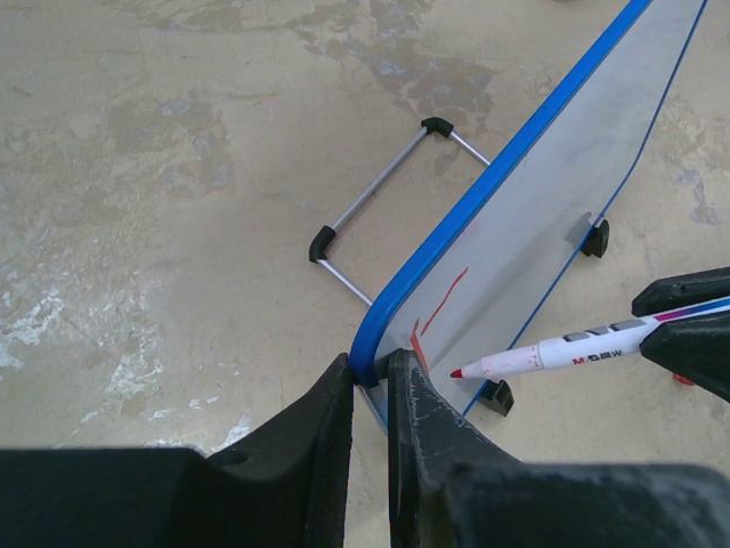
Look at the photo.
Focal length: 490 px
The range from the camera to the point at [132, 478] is 34 mm.
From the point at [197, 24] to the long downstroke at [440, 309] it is 325 mm.
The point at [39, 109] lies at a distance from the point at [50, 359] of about 162 mm.
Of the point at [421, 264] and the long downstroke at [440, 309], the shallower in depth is the point at [421, 264].
